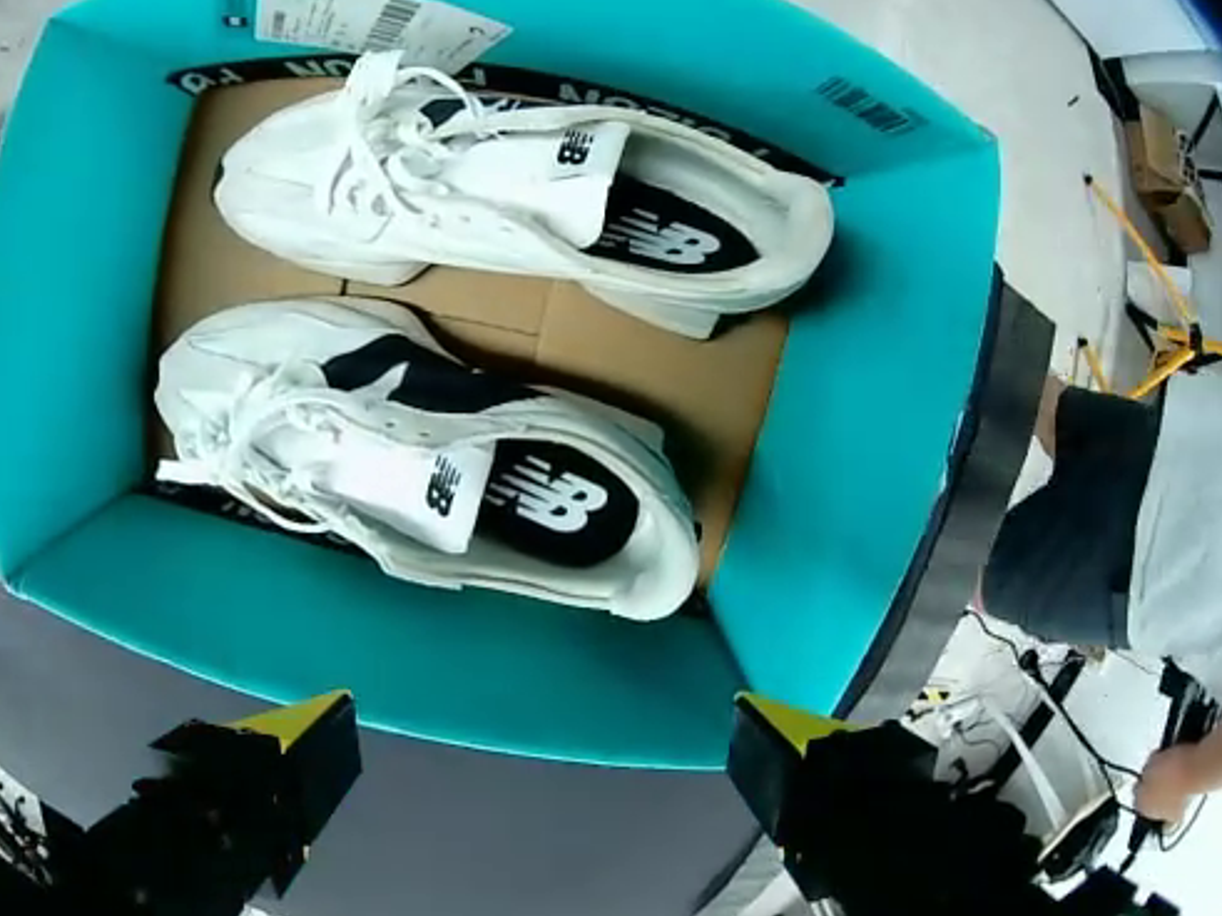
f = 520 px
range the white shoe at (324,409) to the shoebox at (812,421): 0.23 m.
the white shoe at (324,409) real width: 0.09 m.
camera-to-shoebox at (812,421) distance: 0.24 m.
